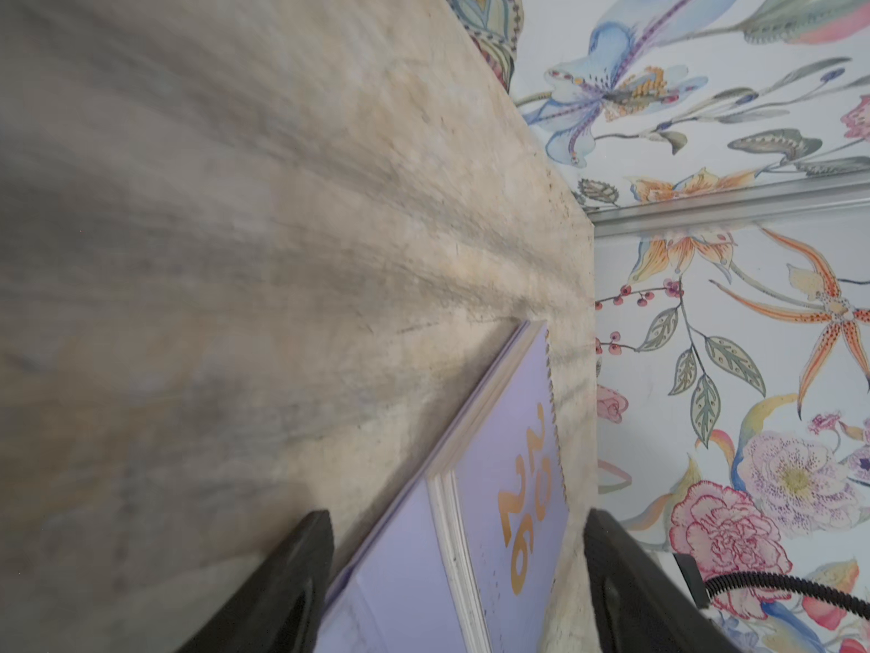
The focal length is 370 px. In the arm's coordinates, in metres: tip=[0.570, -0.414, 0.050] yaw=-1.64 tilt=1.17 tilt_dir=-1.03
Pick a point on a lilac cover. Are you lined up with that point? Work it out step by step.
Lilac cover: pixel (514, 614)
Where the gripper would land if lowered straight down: (360, 509)
Gap right in the picture: about 0.094 m
Gap up in the picture: about -0.074 m
Picture right, in the arm's axes = (cos(yaw), sin(yaw)) = (cos(-1.64), sin(-1.64)) = (-0.069, -0.998)
Picture up, in the arm's axes = (-sin(yaw), cos(yaw)) = (0.998, -0.069)
Move = gap right * picture right + gap up * picture up = 0.094 * (-0.069, -0.998) + (-0.074) * (0.998, -0.069) = (-0.080, -0.089) m
New position = tip + move = (0.570, -0.414) + (-0.080, -0.089) = (0.490, -0.503) m
Length of the move = sqrt((-0.080)^2 + (-0.089)^2) = 0.120 m
Lined up (within 0.02 m)? 0.120 >= 0.02, so no
